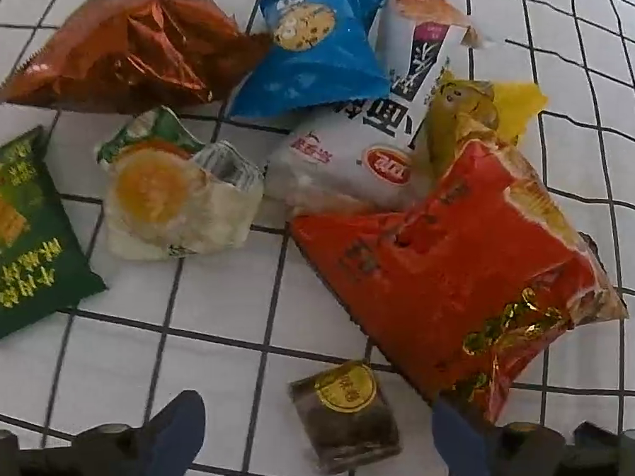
Assuming grippers parked at each side edge of the image and the closer one picks things up, will the right gripper pick up the pale packet near x=170, y=193?
Answer:
no
After a quarter turn to the left, which edge would the green packet near x=15, y=235 be closer to, the top or bottom?
Answer:
bottom
If this photo were flipped vertically, which side of the green packet near x=15, y=235 would the blue cookie packet near x=319, y=51 appear on, right or left?
Answer:
right
If the small dark brown cake near x=345, y=417 were turned to face toward the pale packet near x=170, y=193, which way would it face in the image, right or left?
Answer:
left
